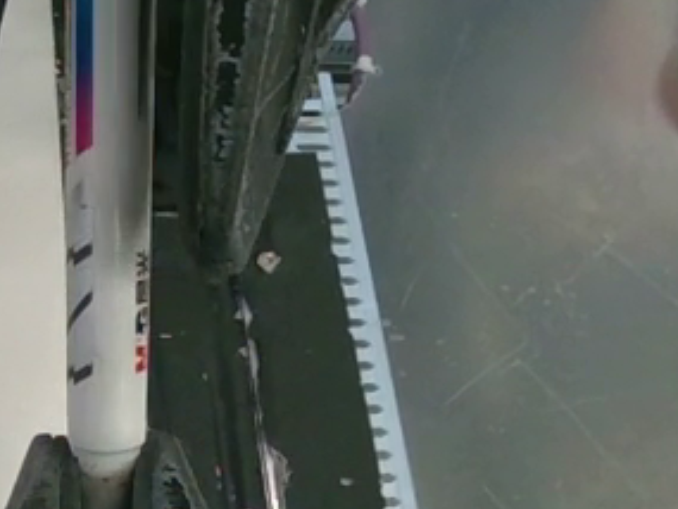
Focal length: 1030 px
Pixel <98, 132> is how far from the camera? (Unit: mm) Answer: 115 mm
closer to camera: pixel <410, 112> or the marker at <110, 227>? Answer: the marker at <110, 227>
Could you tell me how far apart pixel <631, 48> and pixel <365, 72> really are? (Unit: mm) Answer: 170 mm
